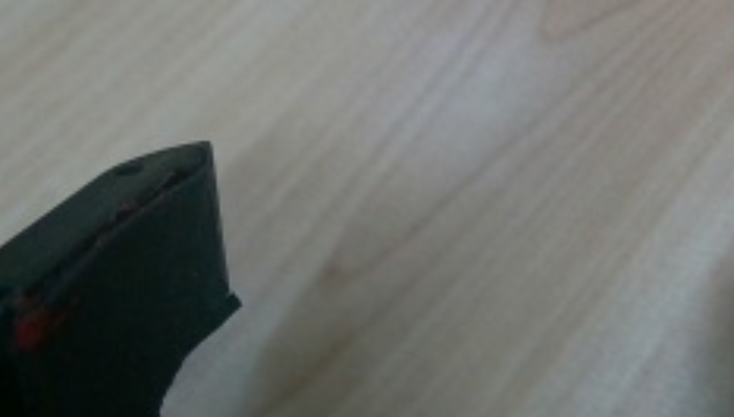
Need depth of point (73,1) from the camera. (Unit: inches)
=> Point (73,1) sits about 5.7 inches away.
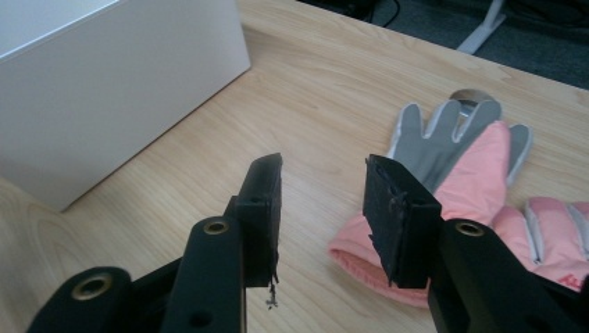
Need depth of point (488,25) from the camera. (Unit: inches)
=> Point (488,25) sits about 53.0 inches away.
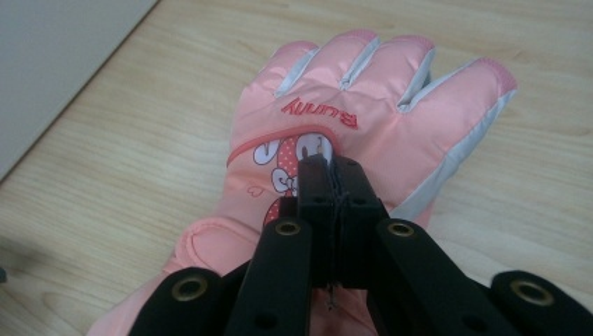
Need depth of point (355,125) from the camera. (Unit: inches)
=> Point (355,125) sits about 5.1 inches away.
